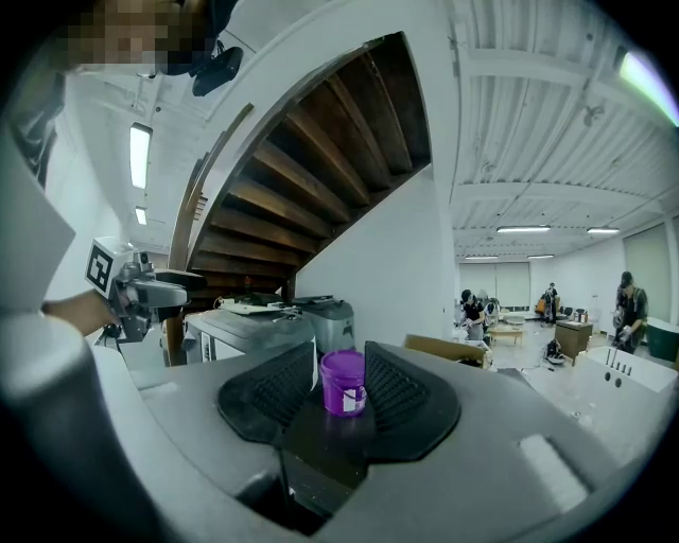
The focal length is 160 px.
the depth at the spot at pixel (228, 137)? 80.0 centimeters
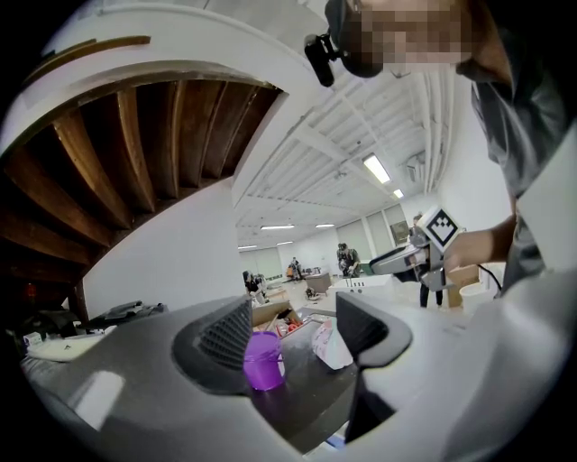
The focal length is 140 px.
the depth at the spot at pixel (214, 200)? 147.9 centimeters
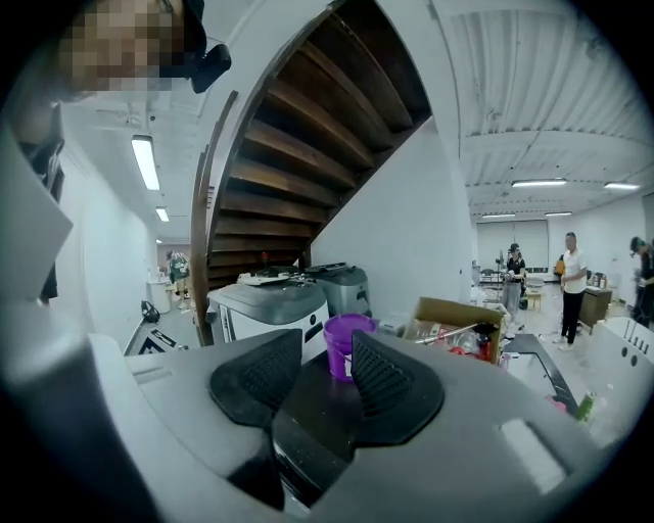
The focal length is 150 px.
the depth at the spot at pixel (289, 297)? 66.4 centimeters
